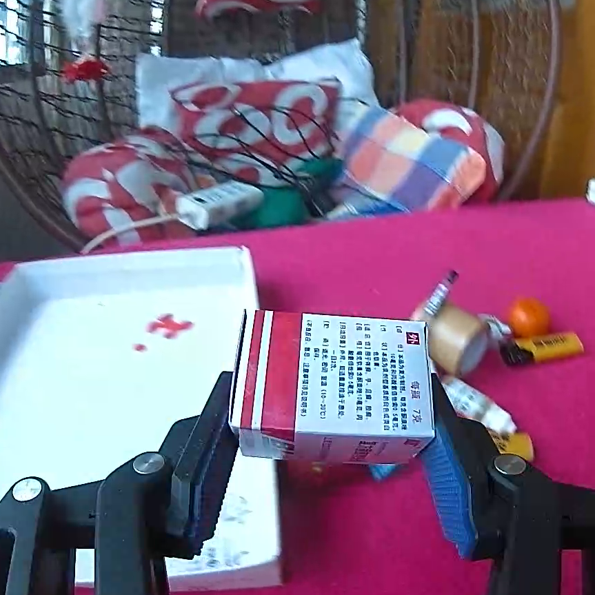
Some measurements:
[request] Before I pick it up, is the red-and-white box wider than 3.3 centimeters? Answer yes or no.
[reply] Yes.
[request] whats closer to the camera the white tray near x=57, y=387 or the red-and-white box
Reply in plain English.
[reply] Comparing the white tray near x=57, y=387 with the red-and-white box, the nearer to the camera is the red-and-white box.
